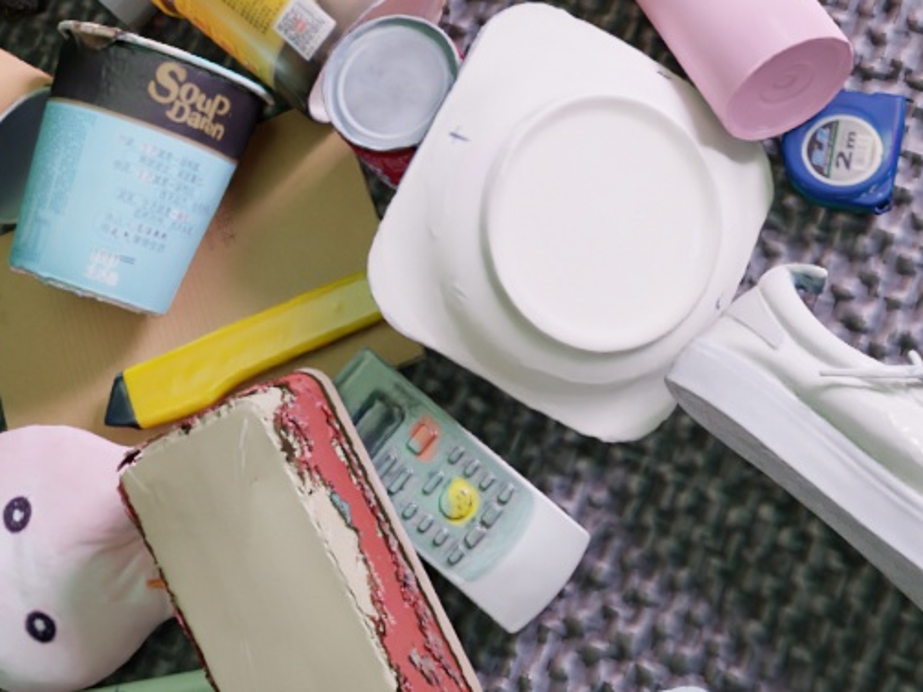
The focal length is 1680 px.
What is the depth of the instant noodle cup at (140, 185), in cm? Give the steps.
Edges: (165, 44), (80, 296)
Physical size ≈ 12.7 cm
Size in the image = √((165 − 80)² + (296 − 44)²) = 266 px
Depth = focal length × physical size / size in the image = 1680 × 12.7 / 266 = 80.2 cm
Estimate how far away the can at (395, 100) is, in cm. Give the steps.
Edges: (443, 29), (365, 166)
Physical size ≈ 7.4 cm
Size in the image = √((443 − 365)² + (166 − 29)²) = 158 px
Depth = focal length × physical size / size in the image = 1680 × 7.4 / 158 = 78.7 cm
